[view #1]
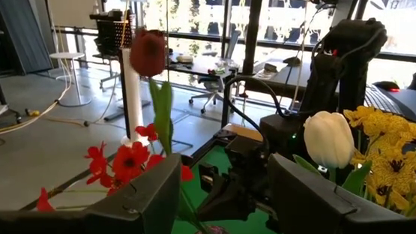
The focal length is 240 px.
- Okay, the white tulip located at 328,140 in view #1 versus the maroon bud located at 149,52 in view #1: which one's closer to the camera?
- The white tulip.
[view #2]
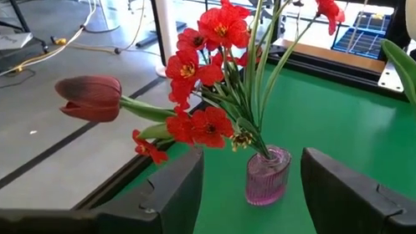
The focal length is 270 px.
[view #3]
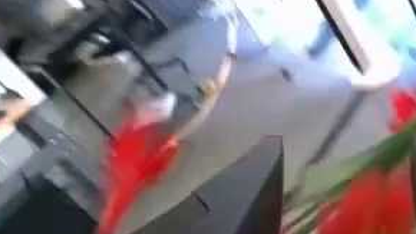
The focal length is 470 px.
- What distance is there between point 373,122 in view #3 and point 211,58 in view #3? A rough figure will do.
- 2.1 meters.
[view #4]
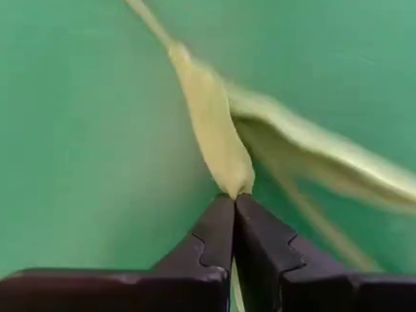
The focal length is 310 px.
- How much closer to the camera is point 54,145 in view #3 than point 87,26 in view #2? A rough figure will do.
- 0.4 meters.
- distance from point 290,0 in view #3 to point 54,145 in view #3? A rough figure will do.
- 2.2 meters.
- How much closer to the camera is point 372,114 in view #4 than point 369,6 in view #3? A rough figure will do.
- 2.8 meters.
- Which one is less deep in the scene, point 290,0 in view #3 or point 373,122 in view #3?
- Point 373,122 in view #3.
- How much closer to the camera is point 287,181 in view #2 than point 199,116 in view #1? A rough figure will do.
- 2.6 meters.
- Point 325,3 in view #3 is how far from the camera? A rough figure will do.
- 2.1 meters.
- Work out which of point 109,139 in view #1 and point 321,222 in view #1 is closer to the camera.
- Point 321,222 in view #1.
